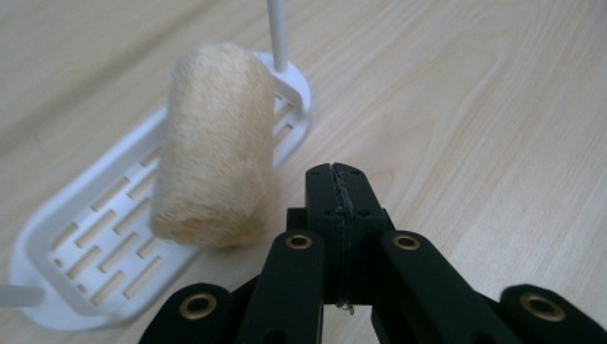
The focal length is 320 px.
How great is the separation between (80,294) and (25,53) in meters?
0.16

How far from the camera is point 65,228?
155 mm

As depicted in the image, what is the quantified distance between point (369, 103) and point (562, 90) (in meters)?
0.12

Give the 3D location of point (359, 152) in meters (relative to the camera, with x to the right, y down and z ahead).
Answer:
(0.031, -0.011, 0.178)

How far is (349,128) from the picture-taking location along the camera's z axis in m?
0.18

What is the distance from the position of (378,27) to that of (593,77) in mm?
141

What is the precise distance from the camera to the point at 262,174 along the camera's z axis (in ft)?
0.44

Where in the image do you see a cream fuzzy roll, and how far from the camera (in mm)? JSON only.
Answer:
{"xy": [213, 141], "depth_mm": 124}

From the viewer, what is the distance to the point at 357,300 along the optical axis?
0.260 feet

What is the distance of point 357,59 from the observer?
204 millimetres

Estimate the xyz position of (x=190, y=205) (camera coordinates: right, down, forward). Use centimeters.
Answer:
(-4.1, 1.2, 11.5)

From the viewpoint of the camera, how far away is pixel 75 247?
152mm

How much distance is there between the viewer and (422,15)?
220 millimetres

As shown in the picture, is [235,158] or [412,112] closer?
[235,158]

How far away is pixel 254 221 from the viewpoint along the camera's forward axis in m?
0.13

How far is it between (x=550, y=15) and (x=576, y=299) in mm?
192

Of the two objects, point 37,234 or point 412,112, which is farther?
point 412,112

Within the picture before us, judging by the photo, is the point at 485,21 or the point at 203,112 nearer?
the point at 203,112

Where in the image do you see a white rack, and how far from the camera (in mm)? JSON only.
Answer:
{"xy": [87, 237], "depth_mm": 154}
